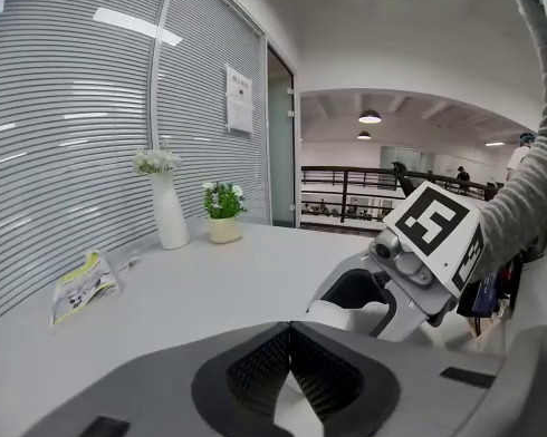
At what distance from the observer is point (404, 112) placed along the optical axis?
3.541 metres

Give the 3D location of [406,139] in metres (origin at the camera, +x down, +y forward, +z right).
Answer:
(-2.384, 3.801, 3.750)

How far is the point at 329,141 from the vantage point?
4.762 m

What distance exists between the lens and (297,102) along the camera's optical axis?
2.291 m

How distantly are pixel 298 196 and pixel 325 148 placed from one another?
10.250 ft

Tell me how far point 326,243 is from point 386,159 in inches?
213.13

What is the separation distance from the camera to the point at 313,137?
15.783 feet

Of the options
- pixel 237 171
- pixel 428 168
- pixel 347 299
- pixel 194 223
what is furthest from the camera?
pixel 428 168

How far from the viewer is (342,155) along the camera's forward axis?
4.814m

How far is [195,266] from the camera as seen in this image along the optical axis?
0.394 meters

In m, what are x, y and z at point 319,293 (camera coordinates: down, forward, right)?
(0.092, 0.186, 0.056)

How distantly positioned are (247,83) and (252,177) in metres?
0.806

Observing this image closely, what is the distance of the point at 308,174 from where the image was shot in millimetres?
3852

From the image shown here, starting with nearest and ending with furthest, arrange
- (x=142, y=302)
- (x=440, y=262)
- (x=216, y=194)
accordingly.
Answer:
(x=440, y=262), (x=142, y=302), (x=216, y=194)

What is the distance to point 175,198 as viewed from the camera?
1.660ft

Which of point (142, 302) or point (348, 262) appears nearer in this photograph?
point (348, 262)

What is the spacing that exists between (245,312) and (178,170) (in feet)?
2.783

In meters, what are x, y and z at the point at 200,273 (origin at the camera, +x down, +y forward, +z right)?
(0.125, 0.364, -0.172)

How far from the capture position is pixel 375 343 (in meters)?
0.056

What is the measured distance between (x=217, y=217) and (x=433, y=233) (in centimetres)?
52.7

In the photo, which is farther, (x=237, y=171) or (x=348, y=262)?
(x=237, y=171)

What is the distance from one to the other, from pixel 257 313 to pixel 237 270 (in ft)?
0.467

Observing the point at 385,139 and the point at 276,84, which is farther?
the point at 385,139
